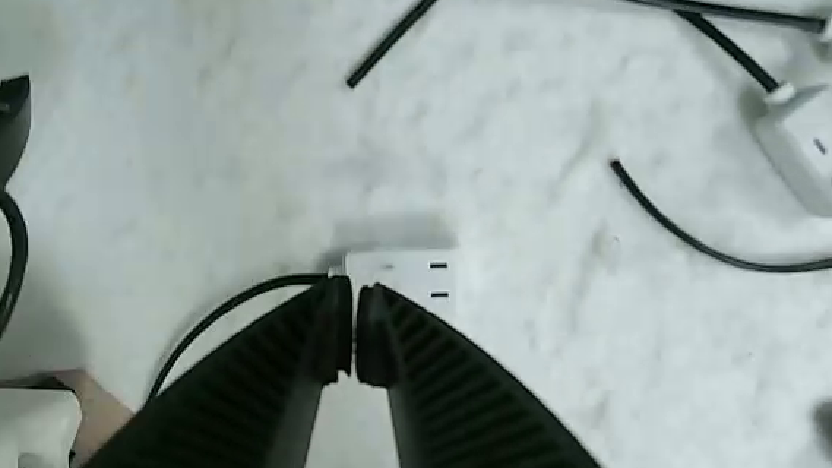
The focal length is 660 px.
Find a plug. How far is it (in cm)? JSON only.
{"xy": [800, 133], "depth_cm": 25.1}
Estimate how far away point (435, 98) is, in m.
0.282
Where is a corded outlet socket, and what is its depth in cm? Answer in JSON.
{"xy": [420, 274], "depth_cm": 26.2}
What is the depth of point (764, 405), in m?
0.272
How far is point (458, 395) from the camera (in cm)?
10.0
